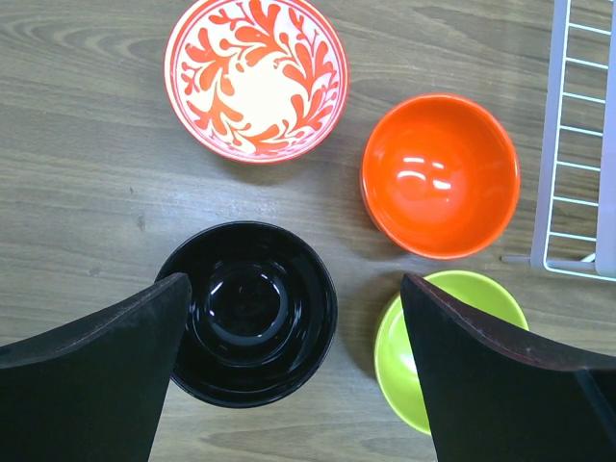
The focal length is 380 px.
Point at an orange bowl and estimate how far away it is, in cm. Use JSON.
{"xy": [441, 168], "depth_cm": 28.1}
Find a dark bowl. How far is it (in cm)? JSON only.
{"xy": [257, 337], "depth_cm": 26.7}
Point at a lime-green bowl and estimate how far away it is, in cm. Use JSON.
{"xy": [475, 289], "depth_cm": 26.9}
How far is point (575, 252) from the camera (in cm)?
32.5
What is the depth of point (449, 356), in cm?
10.0
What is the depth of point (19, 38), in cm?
26.9
